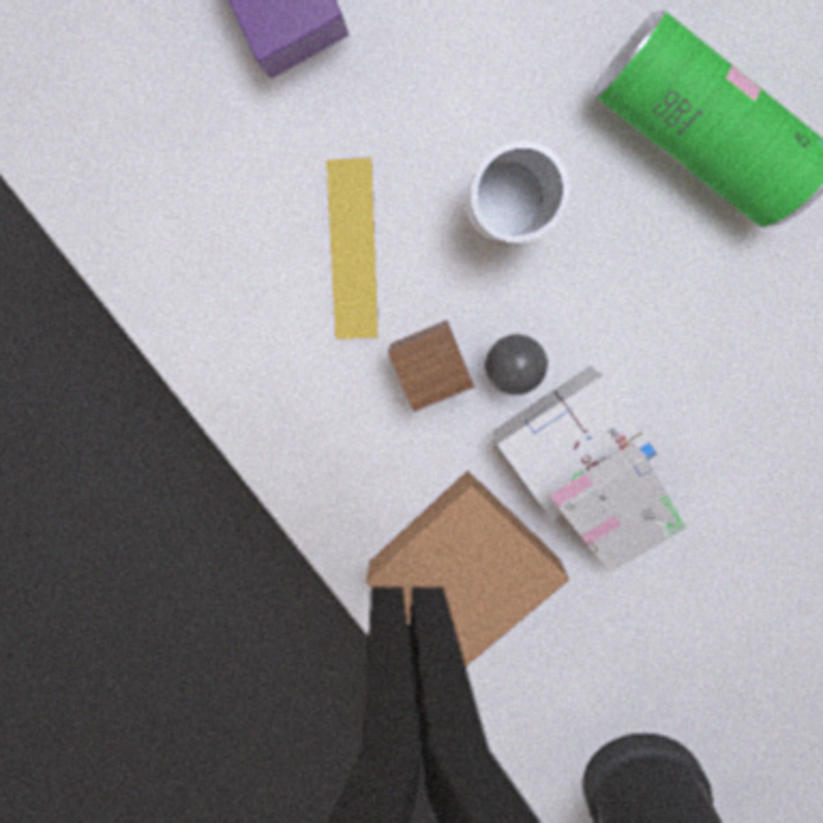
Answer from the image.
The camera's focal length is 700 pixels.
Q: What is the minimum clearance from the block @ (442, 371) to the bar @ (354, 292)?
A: about 0.8 cm
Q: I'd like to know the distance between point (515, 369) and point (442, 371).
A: about 4.5 cm
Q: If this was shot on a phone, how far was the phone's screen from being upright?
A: about 77 deg
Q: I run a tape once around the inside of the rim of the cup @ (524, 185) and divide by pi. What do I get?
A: about 4.6 cm
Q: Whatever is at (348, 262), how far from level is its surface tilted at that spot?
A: about 0 deg
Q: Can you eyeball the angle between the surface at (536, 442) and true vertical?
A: about 90 deg
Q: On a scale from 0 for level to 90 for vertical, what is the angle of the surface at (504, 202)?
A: about 0 deg
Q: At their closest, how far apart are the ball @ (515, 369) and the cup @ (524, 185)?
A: about 5.8 cm
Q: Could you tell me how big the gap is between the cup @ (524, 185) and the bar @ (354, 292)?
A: about 5.8 cm
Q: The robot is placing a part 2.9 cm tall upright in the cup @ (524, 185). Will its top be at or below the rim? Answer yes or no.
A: yes
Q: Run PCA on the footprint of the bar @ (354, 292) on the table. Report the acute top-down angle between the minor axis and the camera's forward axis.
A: about 88 deg
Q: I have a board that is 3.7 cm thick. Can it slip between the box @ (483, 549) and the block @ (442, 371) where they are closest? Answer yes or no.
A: yes
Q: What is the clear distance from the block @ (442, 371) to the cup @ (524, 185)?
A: about 5.7 cm
